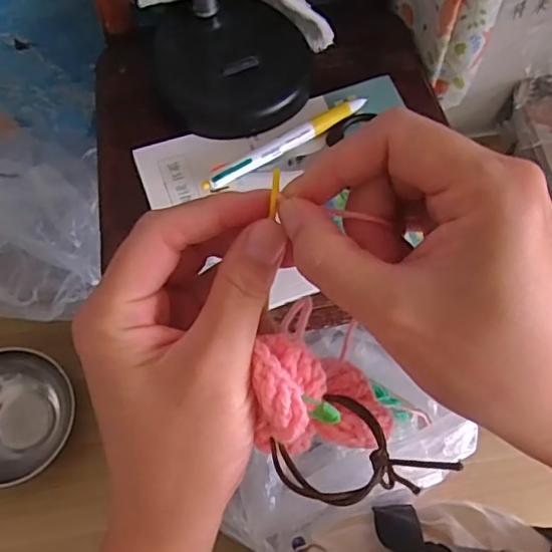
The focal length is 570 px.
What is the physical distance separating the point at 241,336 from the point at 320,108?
0.944 ft

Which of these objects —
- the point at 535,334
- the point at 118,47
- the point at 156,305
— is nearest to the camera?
the point at 535,334

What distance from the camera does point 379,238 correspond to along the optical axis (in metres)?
0.204

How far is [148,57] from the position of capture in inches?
17.83

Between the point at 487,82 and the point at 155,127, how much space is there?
0.444 meters

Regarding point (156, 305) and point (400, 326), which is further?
point (156, 305)

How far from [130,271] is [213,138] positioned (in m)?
0.250

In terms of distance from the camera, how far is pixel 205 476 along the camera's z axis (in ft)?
0.646

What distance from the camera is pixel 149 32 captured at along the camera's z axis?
0.457 meters

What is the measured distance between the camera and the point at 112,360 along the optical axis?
0.648 ft

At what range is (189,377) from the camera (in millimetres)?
192

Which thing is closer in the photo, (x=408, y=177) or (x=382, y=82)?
(x=408, y=177)

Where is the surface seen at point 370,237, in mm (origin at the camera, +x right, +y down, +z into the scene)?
(34, -14, 204)

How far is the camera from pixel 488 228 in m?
0.171

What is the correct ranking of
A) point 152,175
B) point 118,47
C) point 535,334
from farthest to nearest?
point 118,47, point 152,175, point 535,334

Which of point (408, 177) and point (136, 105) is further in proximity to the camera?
point (136, 105)

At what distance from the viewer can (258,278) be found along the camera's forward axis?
0.208 metres

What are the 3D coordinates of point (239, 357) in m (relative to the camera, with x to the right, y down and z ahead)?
(-0.013, 0.029, 0.199)

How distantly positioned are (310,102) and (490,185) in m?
0.299

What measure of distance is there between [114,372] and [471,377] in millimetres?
119

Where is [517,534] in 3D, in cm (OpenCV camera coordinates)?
(16.7, 17.8, 39.3)

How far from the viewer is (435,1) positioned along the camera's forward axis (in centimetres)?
43.7

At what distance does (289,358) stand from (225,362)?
26 mm
